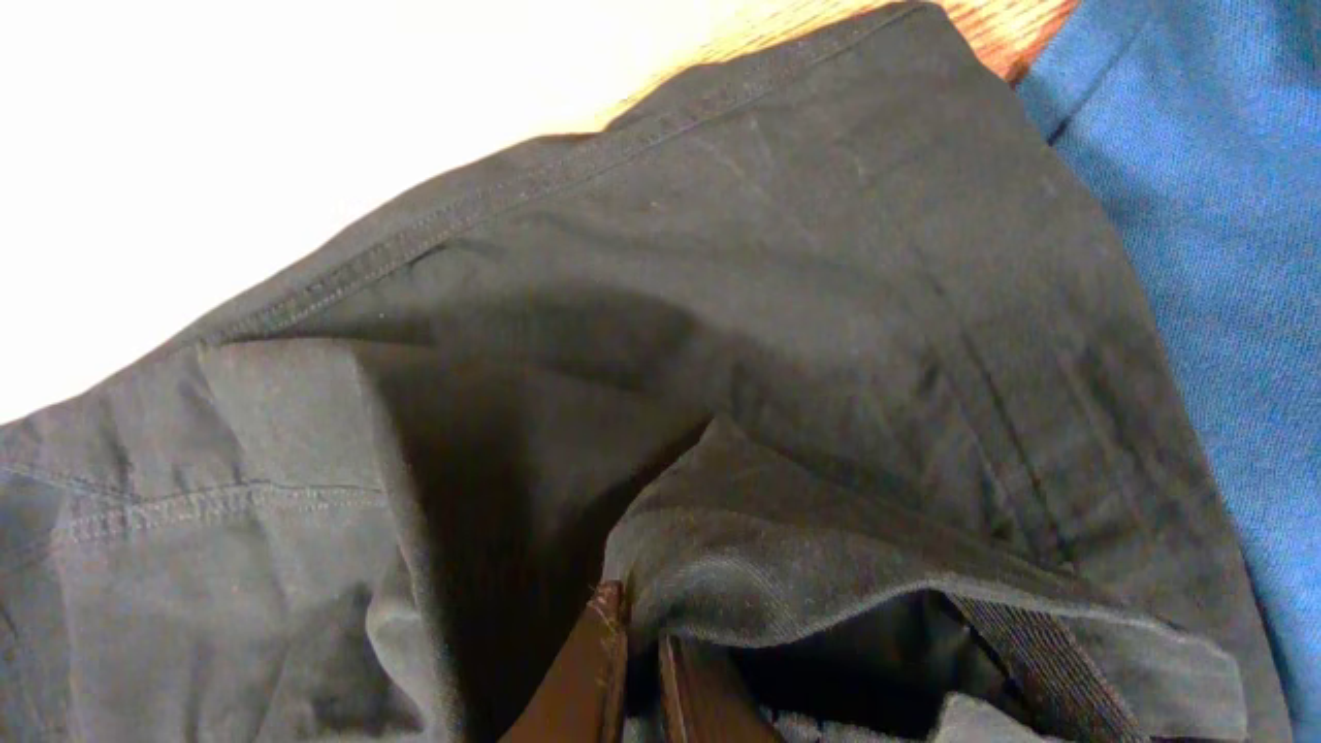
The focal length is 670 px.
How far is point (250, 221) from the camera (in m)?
0.251
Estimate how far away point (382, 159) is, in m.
0.238
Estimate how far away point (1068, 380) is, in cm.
19.1
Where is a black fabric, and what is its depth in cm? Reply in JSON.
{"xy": [806, 265], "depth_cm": 20.4}
